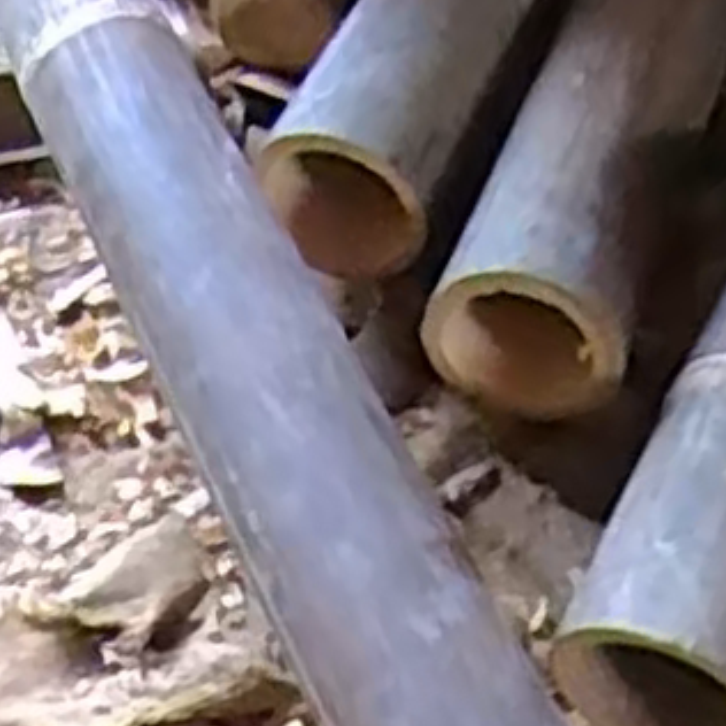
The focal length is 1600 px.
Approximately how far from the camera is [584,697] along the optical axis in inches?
22.34

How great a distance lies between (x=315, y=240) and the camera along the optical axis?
2.252 feet

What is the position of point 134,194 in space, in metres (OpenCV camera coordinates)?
(-0.081, -0.060, 0.562)

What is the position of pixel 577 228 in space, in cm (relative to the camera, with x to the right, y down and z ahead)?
(8.0, -5.1, 60.4)

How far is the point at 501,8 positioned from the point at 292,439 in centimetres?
29.2

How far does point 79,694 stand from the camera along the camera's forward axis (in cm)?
56.8

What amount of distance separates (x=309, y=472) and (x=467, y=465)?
0.164m

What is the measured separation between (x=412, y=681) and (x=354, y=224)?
0.878 feet

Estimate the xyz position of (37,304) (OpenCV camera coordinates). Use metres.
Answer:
(-0.140, -0.025, 0.683)

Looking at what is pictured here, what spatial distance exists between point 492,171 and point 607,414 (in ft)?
0.369

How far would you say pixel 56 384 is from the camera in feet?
2.140

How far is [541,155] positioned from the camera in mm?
640

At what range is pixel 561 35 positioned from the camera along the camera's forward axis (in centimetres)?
70.6

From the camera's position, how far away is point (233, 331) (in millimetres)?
525

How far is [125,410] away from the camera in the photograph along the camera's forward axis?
65.0 cm

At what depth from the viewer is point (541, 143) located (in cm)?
64.5
